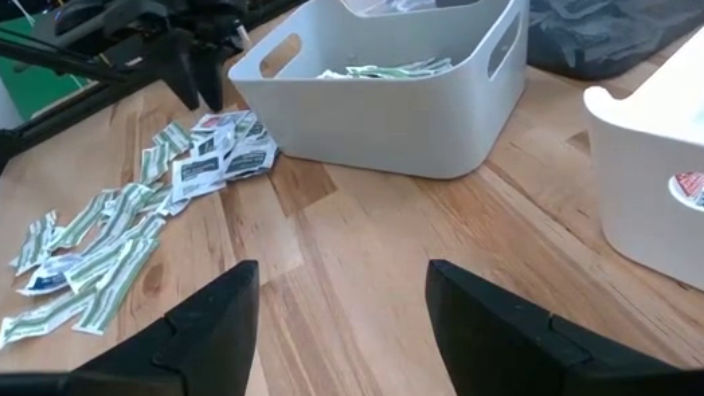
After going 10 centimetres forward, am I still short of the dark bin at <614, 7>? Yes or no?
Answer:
yes
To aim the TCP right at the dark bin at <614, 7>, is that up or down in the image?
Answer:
up
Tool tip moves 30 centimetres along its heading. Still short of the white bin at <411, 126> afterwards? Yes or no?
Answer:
no
